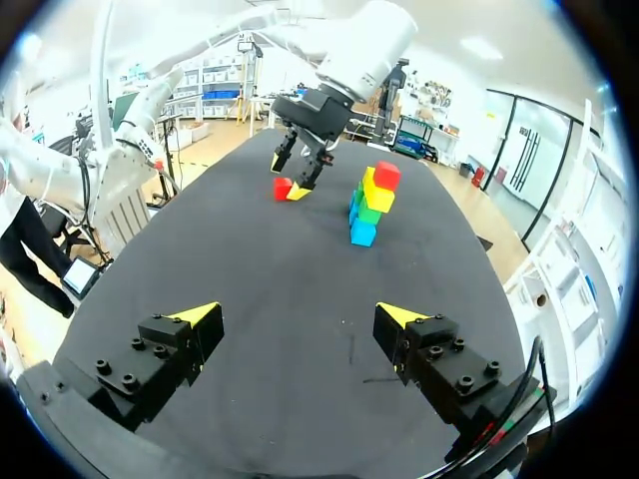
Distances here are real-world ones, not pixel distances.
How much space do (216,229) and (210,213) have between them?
0.147 ft

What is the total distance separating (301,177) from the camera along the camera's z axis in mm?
326

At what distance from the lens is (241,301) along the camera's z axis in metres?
0.217

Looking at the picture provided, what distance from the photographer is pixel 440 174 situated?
3.243 meters

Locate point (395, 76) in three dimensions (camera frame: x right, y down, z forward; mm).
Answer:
(1077, -1887, 1850)

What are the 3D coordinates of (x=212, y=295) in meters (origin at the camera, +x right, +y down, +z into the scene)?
(-0.107, 0.072, 0.216)

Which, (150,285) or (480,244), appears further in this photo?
(480,244)

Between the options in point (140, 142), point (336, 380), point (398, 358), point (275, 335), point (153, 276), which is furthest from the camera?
point (140, 142)

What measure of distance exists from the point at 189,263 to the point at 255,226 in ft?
0.381

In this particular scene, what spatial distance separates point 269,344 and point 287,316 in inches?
1.49

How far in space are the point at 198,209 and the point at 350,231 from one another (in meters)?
0.260

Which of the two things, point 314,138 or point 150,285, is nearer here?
point 150,285

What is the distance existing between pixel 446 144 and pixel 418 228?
490.3 centimetres

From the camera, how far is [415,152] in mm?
3692

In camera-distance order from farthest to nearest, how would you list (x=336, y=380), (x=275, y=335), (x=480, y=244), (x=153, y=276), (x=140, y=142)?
(x=140, y=142)
(x=480, y=244)
(x=153, y=276)
(x=275, y=335)
(x=336, y=380)

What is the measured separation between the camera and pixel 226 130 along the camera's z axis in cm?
348.0

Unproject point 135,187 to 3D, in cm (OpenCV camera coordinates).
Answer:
(-50.7, -13.6, 46.3)

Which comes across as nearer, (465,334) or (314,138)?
(465,334)

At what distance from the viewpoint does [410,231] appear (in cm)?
36.1

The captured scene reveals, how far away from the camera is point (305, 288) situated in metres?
0.243

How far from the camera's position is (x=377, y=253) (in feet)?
0.995

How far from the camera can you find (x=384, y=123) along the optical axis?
2.334m

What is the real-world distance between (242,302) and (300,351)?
8.3 centimetres
